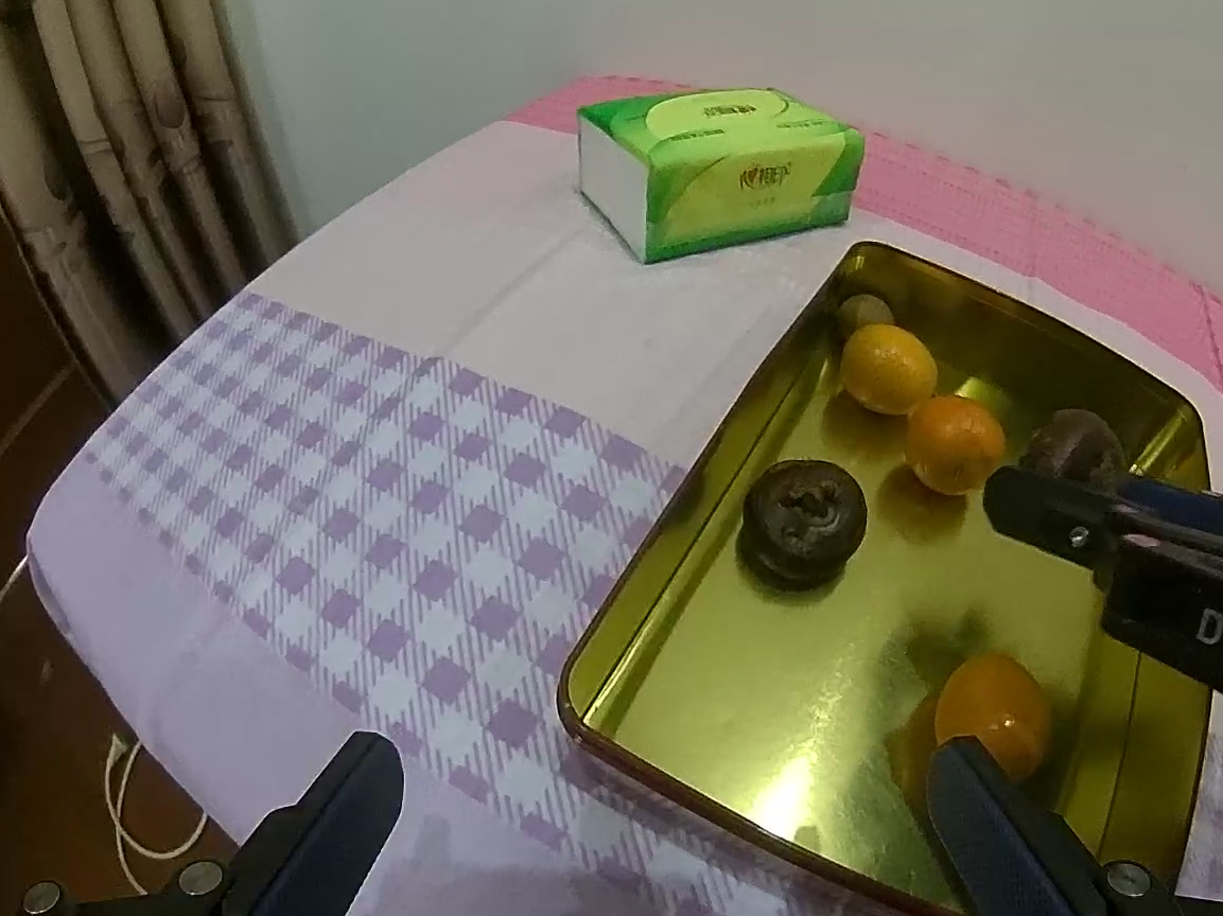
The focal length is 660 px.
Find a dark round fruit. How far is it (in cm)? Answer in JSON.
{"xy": [805, 510], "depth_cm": 20.3}
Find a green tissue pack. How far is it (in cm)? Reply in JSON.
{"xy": [681, 171], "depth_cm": 27.0}
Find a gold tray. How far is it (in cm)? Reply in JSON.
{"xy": [769, 711], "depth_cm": 19.4}
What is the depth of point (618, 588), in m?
0.160
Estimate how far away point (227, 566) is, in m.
0.214
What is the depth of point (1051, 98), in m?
0.331
